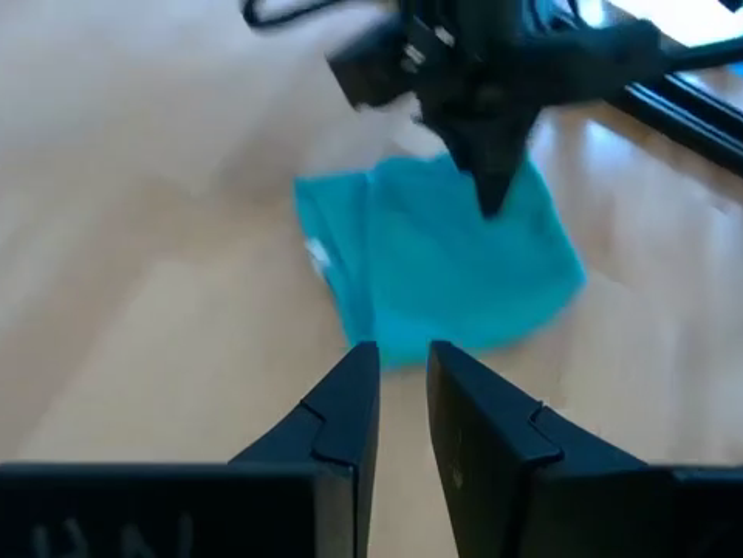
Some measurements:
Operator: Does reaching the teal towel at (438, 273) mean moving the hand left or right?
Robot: Right
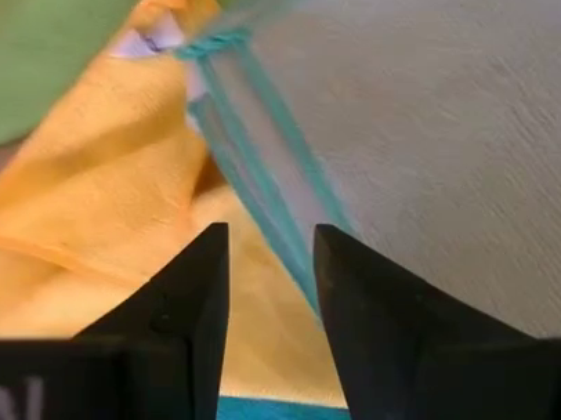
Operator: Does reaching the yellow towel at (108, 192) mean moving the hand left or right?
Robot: Left
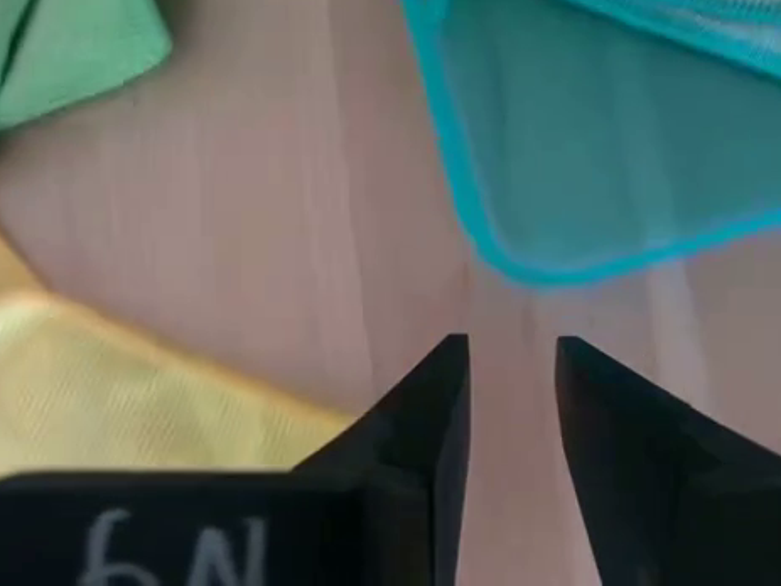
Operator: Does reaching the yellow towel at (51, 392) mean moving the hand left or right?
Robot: Left
